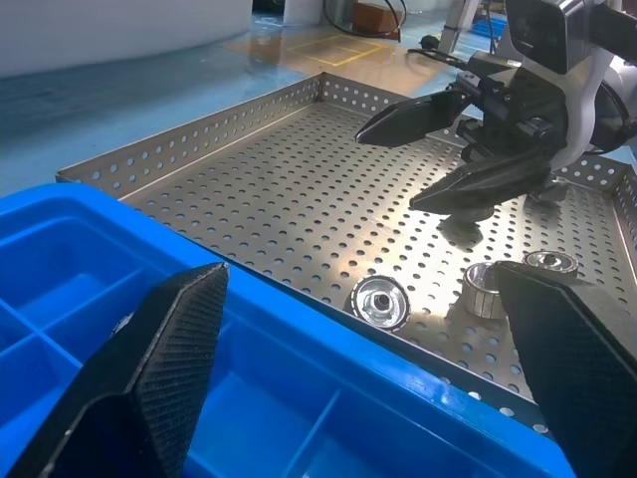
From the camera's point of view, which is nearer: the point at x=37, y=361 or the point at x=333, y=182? the point at x=37, y=361
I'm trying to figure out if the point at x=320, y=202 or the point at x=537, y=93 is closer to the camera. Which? the point at x=537, y=93
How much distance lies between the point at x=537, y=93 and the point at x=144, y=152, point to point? 290 mm
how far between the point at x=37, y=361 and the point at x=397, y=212 280 mm
